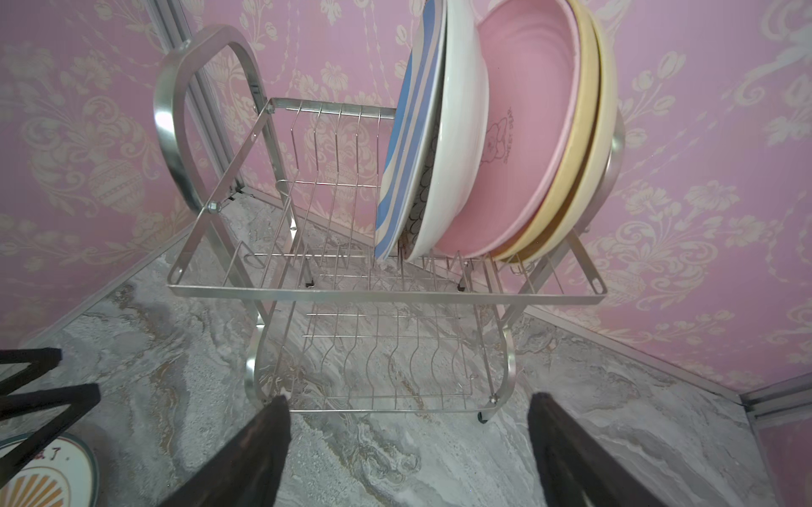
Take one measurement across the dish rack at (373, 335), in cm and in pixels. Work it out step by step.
True span: about 39.7 cm
Edge pixels: (166, 162), (516, 372)
Span in pixels = sqrt((516 - 166)^2 + (372 - 162)^2) = 408 px
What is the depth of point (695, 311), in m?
0.470
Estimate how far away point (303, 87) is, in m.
0.509
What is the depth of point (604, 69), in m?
0.162
